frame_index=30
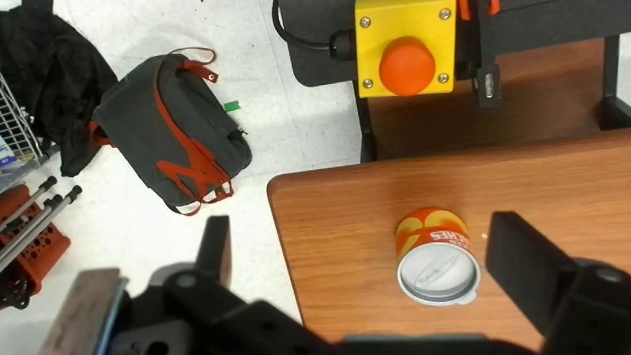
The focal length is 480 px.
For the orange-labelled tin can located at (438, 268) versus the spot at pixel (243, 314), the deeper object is the orange-labelled tin can located at (438, 268).
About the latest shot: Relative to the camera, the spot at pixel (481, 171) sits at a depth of 0.43m.
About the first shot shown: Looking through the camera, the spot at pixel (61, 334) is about 0.09m away.
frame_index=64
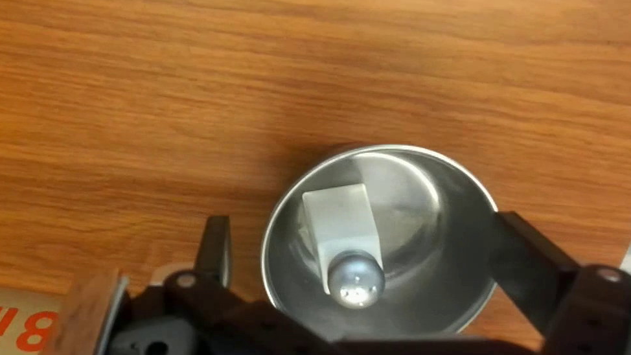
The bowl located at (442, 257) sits 0.28m from the camera.
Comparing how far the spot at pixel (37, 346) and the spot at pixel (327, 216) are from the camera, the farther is the spot at pixel (37, 346).
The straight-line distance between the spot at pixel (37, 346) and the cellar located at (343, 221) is 0.21m.
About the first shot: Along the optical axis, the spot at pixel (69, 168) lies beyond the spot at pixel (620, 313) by 1.30m.
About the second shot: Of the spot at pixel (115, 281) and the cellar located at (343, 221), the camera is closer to the spot at pixel (115, 281).
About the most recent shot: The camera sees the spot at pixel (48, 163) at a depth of 0.26m.
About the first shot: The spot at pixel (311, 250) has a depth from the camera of 0.50m.
